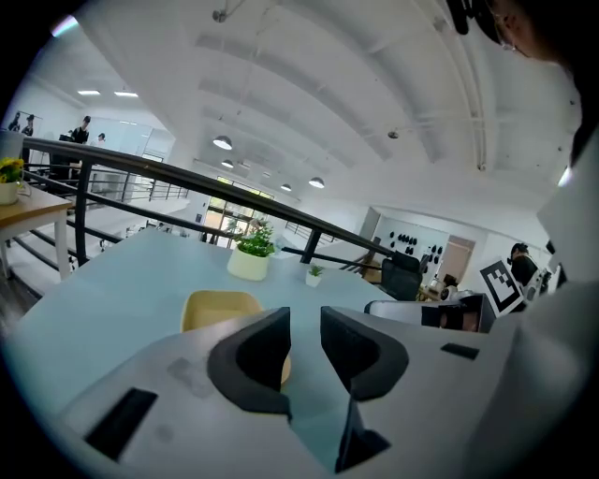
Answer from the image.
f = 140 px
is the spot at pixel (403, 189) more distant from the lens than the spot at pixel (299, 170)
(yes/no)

No.

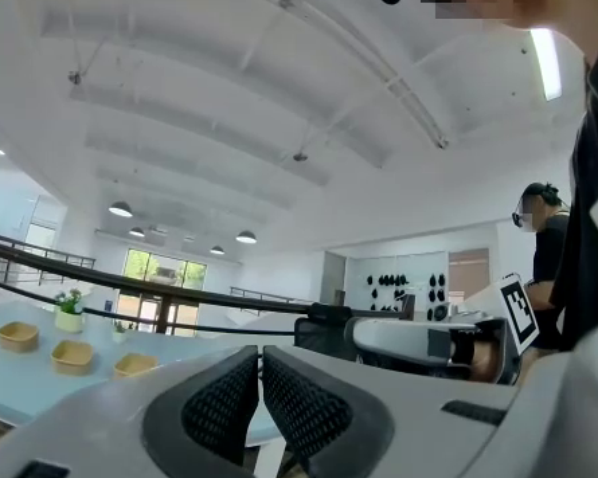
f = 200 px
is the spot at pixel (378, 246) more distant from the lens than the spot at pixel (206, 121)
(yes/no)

Yes.

